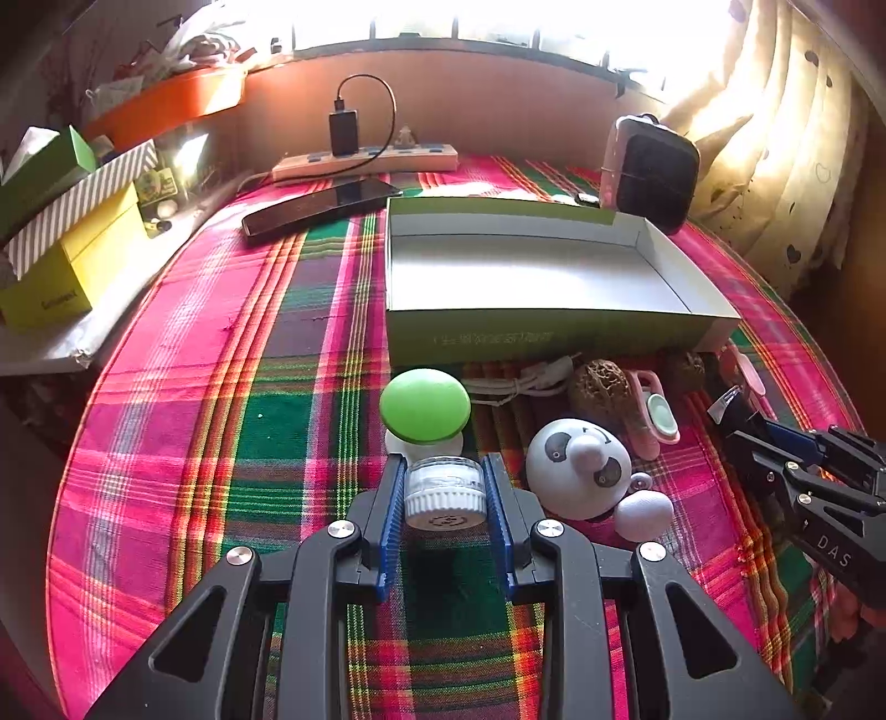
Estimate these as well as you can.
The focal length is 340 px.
(1) Which direction should the green-capped knob be pushed, toward the camera or away from the camera, so it ends up the same distance from the lens as the power strip?
Solution: Away from the camera
(2) If the gripper traveled in a straight line from the camera to each object, which trip would be longer, the power strip or the green-capped knob?
Solution: The power strip
